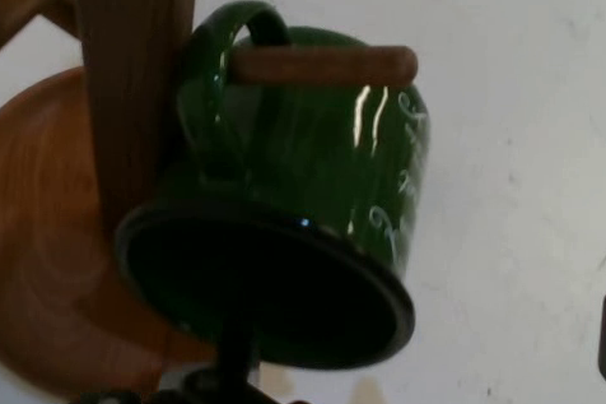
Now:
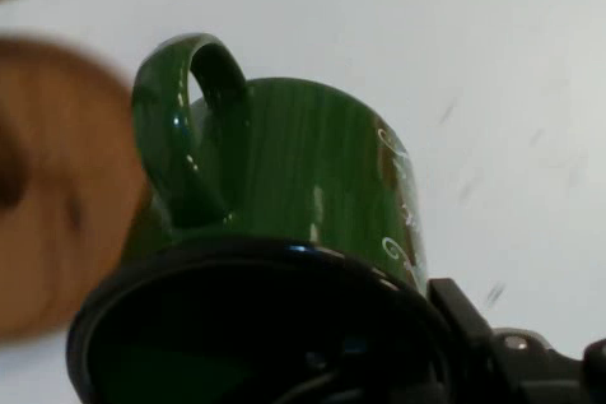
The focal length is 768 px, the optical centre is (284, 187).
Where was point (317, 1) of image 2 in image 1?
[490, 107]
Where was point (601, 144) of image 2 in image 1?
out of view
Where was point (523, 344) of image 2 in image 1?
on the gripper
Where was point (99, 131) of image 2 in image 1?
hidden
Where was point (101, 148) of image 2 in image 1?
hidden
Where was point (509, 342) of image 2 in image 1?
on the gripper
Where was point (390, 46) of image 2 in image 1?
[557, 171]
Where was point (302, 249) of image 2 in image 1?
moved
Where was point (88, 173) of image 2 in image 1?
hidden
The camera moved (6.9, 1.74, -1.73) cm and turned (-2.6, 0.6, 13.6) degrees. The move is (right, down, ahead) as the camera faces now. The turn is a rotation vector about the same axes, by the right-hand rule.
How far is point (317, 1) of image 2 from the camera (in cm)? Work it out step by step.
Match in image 1: (490, 107)
Lens distortion: small
Corrected for the turn = (490, 107) rotated by (2.6, -0.6, -13.6) degrees = (454, 27)
Disparity in x = 454 − 317 = 137 px
Pixels from centre = 454 − 284 = 170 px
Depth = (focal length × move right − pixels from centre × move ahead) ÷ disparity = (768 × 6.9 − 170 × (-1.73)) ÷ 137 = (5299.2 − (-294.1)) ÷ 137 = 5593.3 ÷ 137 = 40.8 cm
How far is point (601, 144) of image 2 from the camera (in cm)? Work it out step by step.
Match in image 1: out of view, so can't triangulate
Depth ≈ 38.5 cm
